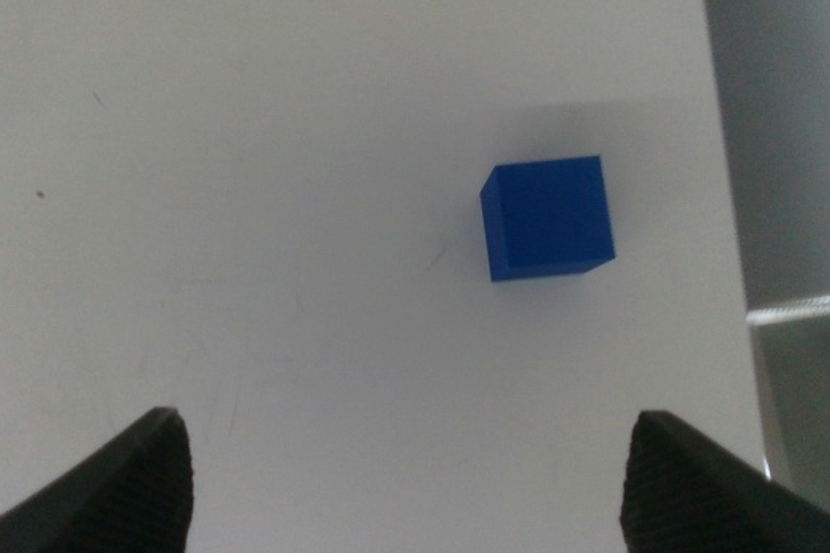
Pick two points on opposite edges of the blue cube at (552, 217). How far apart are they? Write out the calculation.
True size ~ 6.0 cm
Opposite edges: (484, 225), (609, 211)
Apparent size = sqrt((609 - 484)**2 + (225 - 211)**2) = 126 px
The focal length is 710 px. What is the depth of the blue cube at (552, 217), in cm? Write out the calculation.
Depth = focal length * true size / apparent size = 710 * 6.0 / 126 = 33.8 cm
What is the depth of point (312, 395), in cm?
36.5
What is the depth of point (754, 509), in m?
0.084
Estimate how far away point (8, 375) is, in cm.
36.7
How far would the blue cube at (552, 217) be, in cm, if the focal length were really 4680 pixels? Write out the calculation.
Depth = focal length * true size / apparent size = 4680 * 6.0 / 126 = 222.9 cm
